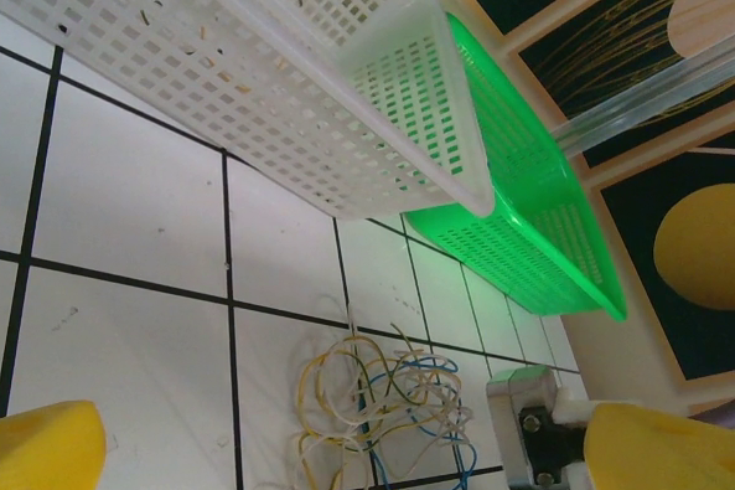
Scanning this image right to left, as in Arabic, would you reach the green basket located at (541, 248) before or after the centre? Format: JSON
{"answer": "before"}
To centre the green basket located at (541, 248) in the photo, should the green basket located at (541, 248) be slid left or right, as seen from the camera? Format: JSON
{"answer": "left"}
